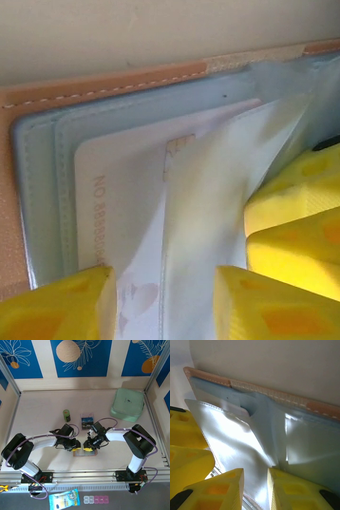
(1) how much sideways and how much vertical for the gripper to target the pale card seen at 124,194
Solution: 9 mm left, 23 mm up.
(2) Give the along-axis distance from the fingertip plane to the pale card seen at 124,194.
Solution: About 6 mm.
